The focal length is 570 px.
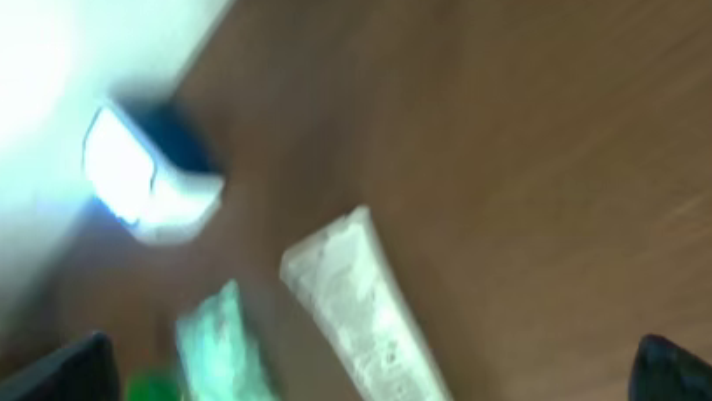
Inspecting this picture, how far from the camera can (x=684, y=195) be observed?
0.967ft

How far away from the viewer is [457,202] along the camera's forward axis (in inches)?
15.27

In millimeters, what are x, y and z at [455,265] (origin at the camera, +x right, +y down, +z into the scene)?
(69, 44, 397)

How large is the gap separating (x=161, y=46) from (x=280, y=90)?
0.519 ft

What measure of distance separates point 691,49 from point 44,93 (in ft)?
1.791

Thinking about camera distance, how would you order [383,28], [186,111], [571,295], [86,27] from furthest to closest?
[186,111] → [86,27] → [383,28] → [571,295]

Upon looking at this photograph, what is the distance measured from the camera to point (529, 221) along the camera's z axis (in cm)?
35.6

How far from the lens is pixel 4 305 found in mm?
1042

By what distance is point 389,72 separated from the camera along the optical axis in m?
0.409

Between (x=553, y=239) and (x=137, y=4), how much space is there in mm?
394

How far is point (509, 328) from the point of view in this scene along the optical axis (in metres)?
0.377

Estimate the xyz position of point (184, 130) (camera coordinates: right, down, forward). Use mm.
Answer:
(-176, -73, 585)

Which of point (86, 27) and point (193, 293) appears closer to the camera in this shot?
point (86, 27)

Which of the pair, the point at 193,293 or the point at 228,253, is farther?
the point at 193,293

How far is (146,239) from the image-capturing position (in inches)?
26.72

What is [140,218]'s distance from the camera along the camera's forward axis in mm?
562

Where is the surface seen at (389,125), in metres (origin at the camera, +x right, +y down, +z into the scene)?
(0.025, -0.056, 0.416)

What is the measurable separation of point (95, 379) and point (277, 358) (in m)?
0.470

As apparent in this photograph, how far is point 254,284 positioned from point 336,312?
11.5 cm

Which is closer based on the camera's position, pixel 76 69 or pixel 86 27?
pixel 86 27

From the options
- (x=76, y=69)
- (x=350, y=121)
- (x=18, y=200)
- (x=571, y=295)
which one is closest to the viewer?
(x=571, y=295)

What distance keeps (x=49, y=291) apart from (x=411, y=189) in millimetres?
726

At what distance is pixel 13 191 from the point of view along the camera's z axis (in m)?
0.699
